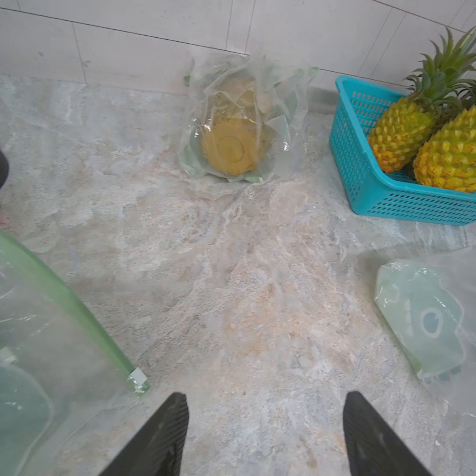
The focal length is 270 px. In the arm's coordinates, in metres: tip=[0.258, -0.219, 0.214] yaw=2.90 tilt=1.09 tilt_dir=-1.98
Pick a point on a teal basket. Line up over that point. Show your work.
Teal basket: at (388, 195)
Where the gripper would land: (203, 426)
Offset right in the image ≈ 0.237 m
Offset up in the image ≈ 0.282 m
Image right, in the arm's axes = (cos(yaw), sin(yaw)) = (cos(2.90), sin(2.90)) = (-0.971, 0.239)
Image up, in the arm's axes = (-sin(yaw), cos(yaw)) = (-0.239, -0.971)
Move = offset right × image right + offset up × image up = 0.237 × (-0.971, 0.239) + 0.282 × (-0.239, -0.971) = (-0.298, -0.217) m
Target = tip + move = (0.258, -0.219) + (-0.298, -0.217) = (-0.040, -0.436) m
Length of the move = √((-0.298)² + (-0.217)²) = 0.369 m
Lined up already (within 0.02 m)? 0.369 ≥ 0.02, so no
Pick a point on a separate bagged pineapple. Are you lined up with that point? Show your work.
Separate bagged pineapple: at (242, 136)
Where the gripper would land: (203, 426)
Offset right in the image ≈ 0.001 m
Offset up in the image ≈ 0.284 m
Image right, in the arm's axes = (cos(yaw), sin(yaw)) = (cos(2.90), sin(2.90)) = (-0.971, 0.239)
Image up, in the arm's axes = (-sin(yaw), cos(yaw)) = (-0.239, -0.971)
Move = offset right × image right + offset up × image up = 0.001 × (-0.971, 0.239) + 0.284 × (-0.239, -0.971) = (-0.069, -0.276) m
Target = tip + move = (0.258, -0.219) + (-0.069, -0.276) = (0.189, -0.495) m
Length of the move = √((-0.069)² + (-0.276)²) = 0.284 m
Lined up (within 0.02 m)? 0.284 ≥ 0.02, so no
